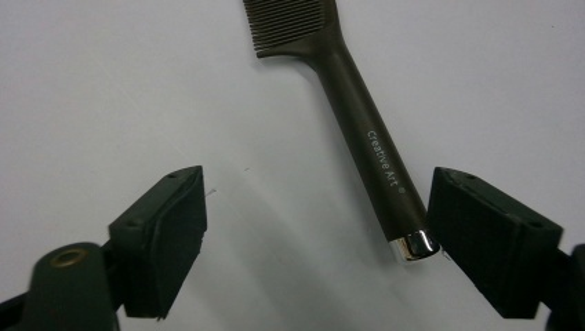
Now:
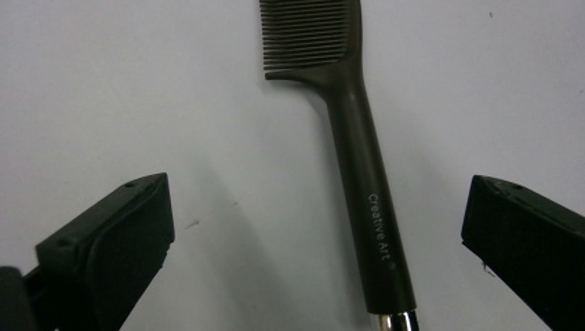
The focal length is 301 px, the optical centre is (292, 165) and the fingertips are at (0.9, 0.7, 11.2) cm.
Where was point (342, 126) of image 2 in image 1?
[332, 81]
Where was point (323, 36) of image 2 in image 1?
[302, 15]
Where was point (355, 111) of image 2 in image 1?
[341, 66]
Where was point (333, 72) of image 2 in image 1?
[316, 40]
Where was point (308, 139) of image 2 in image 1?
[304, 105]
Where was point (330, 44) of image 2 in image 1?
[309, 20]
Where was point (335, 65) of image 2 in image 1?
[317, 34]
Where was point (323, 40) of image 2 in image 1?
[302, 18]
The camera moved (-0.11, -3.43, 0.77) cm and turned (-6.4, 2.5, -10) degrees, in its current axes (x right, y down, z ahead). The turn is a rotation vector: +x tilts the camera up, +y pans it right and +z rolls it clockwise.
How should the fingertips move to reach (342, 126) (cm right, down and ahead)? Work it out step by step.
Match in image 1: (332, 81)
Lens distortion: small
Corrected for the turn = (332, 81) rotated by (6.4, -2.5, 10) degrees = (337, 52)
Shift in y = 52 - 126 = -74 px
Pixels from centre = 52 - 165 = -113 px
Depth = (focal length · move down - pixels from centre · move ahead) / shift = (301 · (-3.43) - (-113) · 0.77) / (-74) = (-1032.43 - (-87.01)) / (-74) = -945.42 / (-74) = 12.8 cm
Right of the camera = (x - centre x) · depth / focal length = (342 - 292) · 12.8 / 301 = 2.1 cm
Down from the camera = (y - centre y) · depth / focal length = (126 - 165) · 12.8 / 301 = -1.7 cm
Offset = (right, down, depth) - fingertips = (2.1, -1.7, 12.8) - (0.9, 0.7, 11.2) = (1.2, -2.4, 1.6) cm
If I closed now, would that point be between the fingertips? no
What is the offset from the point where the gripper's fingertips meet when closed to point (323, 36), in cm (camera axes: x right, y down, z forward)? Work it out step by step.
Match in image 1: (302, 15)
Lens distortion: small
Corrected for the turn = (302, 15) rotated by (6.4, -2.5, 10) degrees = (320, -26)
Shift in y = -26 - 36 = -62 px
Pixels from centre = -26 - 165 = -191 px
Depth = (focal length · move down - pixels from centre · move ahead) / shift = (301 · (-3.43) - (-191) · 0.77) / (-62) = (-1032.43 - (-147.07)) / (-62) = -885.36 / (-62) = 14.3 cm
Right of the camera = (x - centre x) · depth / focal length = (323 - 292) · 14.3 / 301 = 1.5 cm
Down from the camera = (y - centre y) · depth / focal length = (36 - 165) · 14.3 / 301 = -6.1 cm
Offset = (right, down, depth) - fingertips = (1.5, -6.1, 14.3) - (0.9, 0.7, 11.2) = (0.6, -6.8, 3.1) cm
If I closed now, would that point be between the fingertips? no
